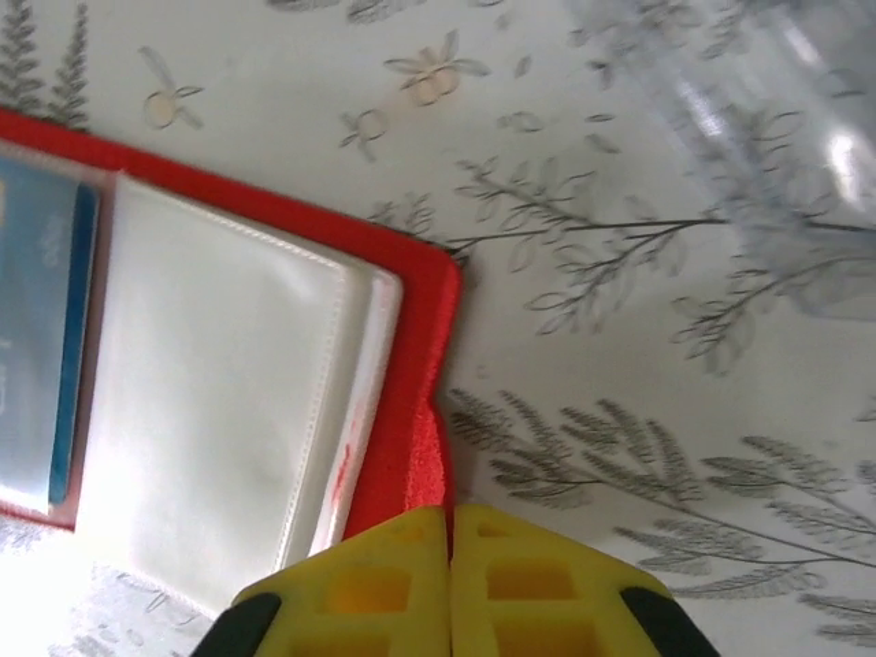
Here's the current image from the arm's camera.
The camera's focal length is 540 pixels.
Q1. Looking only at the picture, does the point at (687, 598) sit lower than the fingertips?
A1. yes

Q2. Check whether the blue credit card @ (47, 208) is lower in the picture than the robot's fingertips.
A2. no

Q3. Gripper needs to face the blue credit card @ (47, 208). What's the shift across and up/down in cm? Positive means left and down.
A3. [9.1, -4.5]

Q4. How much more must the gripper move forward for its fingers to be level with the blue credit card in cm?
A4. 5.2

